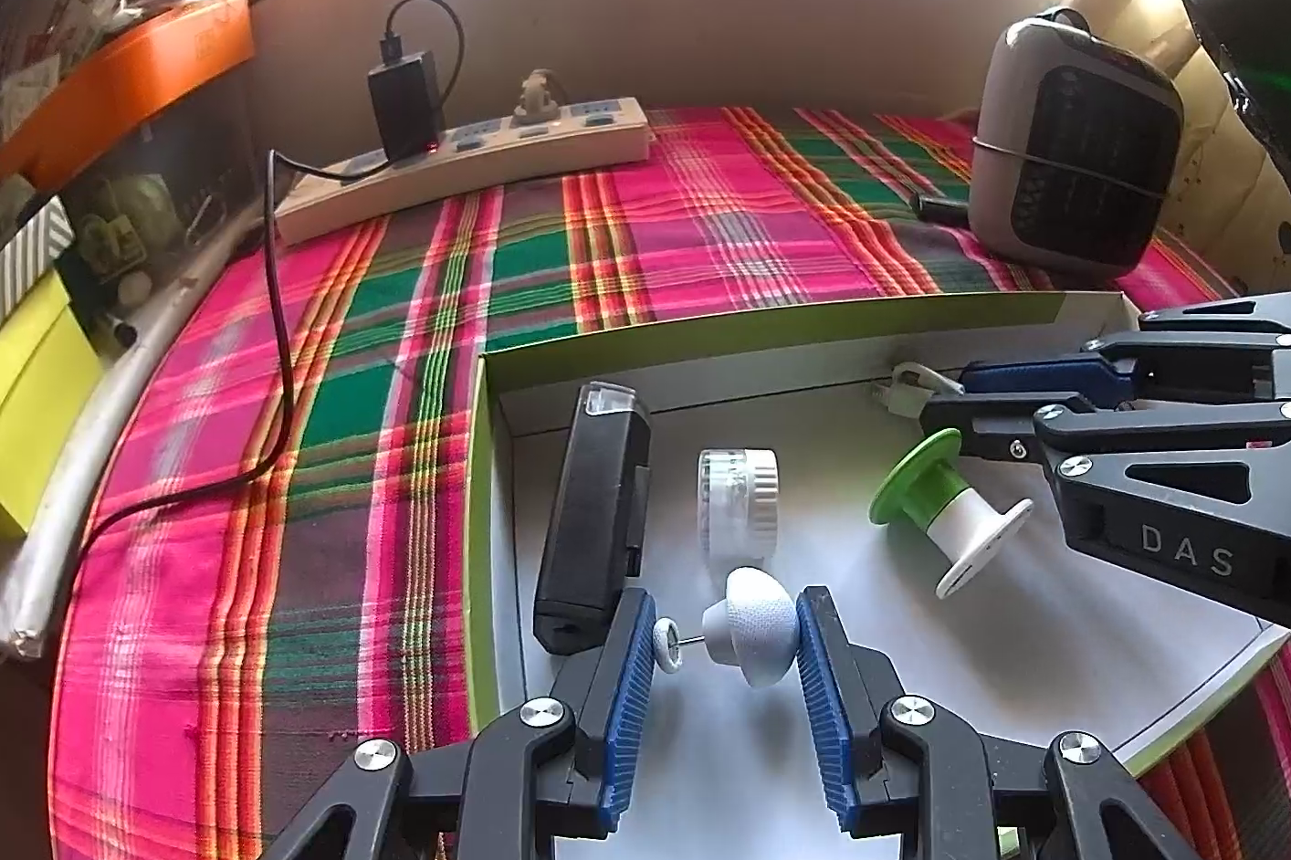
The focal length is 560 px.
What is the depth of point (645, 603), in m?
0.112
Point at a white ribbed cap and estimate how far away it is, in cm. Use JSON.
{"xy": [738, 501], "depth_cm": 12.8}
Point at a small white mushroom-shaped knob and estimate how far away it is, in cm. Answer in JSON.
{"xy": [752, 637], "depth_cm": 10.6}
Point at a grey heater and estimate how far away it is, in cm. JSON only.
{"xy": [1074, 142], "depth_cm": 19.6}
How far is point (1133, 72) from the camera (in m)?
0.165
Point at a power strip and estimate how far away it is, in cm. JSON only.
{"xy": [468, 155], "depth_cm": 27.7}
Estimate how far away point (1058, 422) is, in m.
0.113
